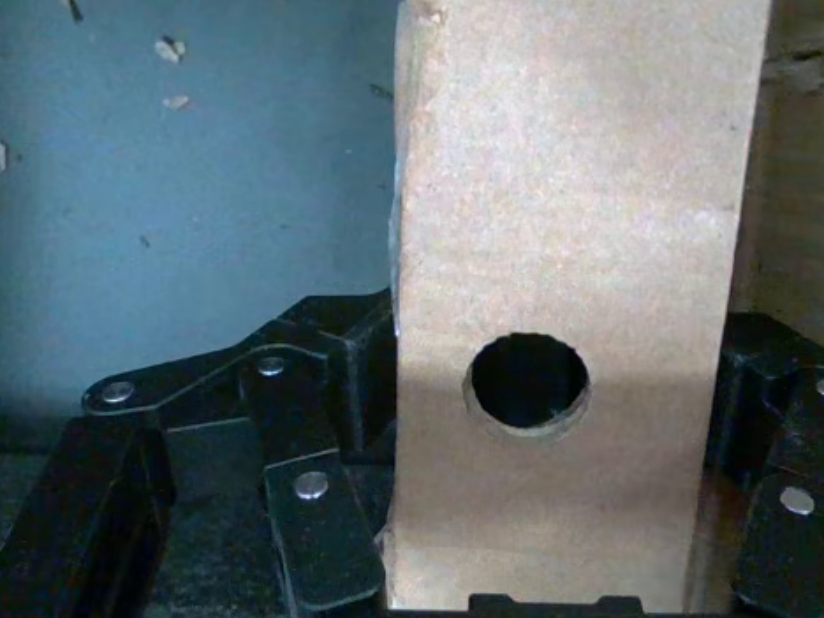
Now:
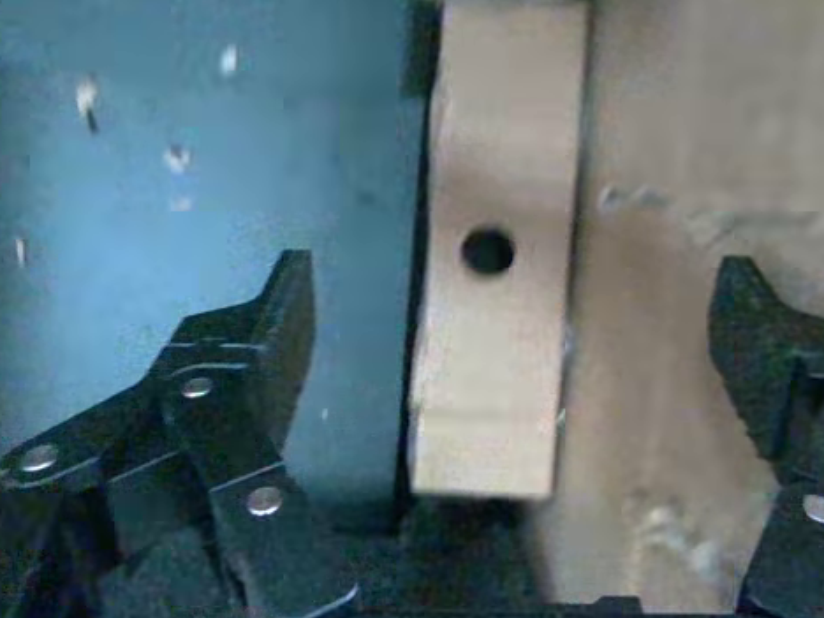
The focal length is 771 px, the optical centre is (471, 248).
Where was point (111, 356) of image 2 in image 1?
[104, 269]
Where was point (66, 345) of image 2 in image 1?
[54, 259]
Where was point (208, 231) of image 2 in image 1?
[205, 130]
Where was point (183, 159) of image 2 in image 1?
[178, 50]
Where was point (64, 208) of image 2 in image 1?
[46, 105]
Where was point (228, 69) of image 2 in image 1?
out of view
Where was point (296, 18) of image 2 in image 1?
out of view
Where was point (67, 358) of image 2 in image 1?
[56, 273]
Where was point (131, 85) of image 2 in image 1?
out of view
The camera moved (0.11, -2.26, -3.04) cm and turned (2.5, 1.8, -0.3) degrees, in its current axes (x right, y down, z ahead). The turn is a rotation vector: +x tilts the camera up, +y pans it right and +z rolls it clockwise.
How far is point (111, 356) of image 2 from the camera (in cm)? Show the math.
Match in image 1: (104, 269)
Lens distortion: small
Corrected for the turn = (104, 269) rotated by (-2.5, -1.8, 0.3) degrees = (73, 301)
Shift in y = 301 - 356 = -55 px
Pixels from centre = 301 - 248 = 53 px
Depth = (focal length * move down - pixels from centre * move ahead) / shift = (771 * (-2.26) - 53 * (-3.04)) / (-55) = (-1742.46 - (-161.12)) / (-55) = -1581.34 / (-55) = 28.8 cm
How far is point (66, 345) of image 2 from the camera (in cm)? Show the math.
Match in image 1: (54, 259)
Lens distortion: small
Corrected for the turn = (54, 259) rotated by (-2.5, -1.8, 0.3) degrees = (21, 291)
Shift in y = 291 - 345 = -54 px
Pixels from centre = 291 - 248 = 43 px
Depth = (focal length * move down - pixels from centre * move ahead) / shift = (771 * (-2.26) - 43 * (-3.04)) / (-54) = (-1742.46 - (-130.72)) / (-54) = -1611.74 / (-54) = 29.8 cm
